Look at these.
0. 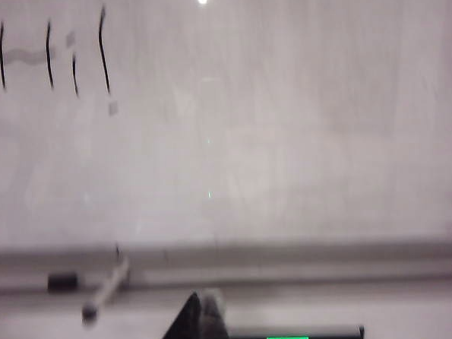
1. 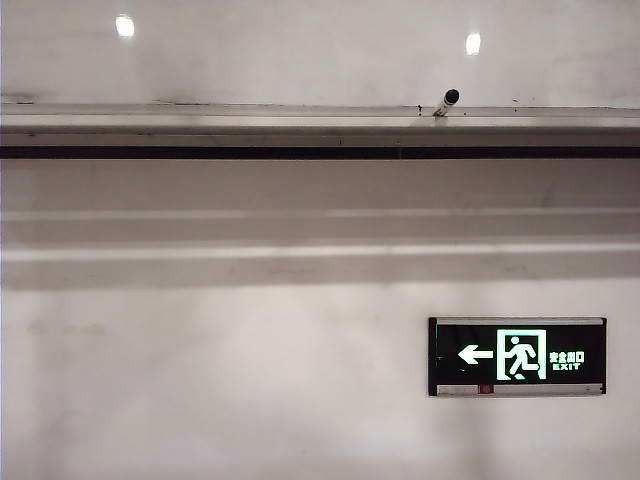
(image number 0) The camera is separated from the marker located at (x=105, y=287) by 39 centimetres.
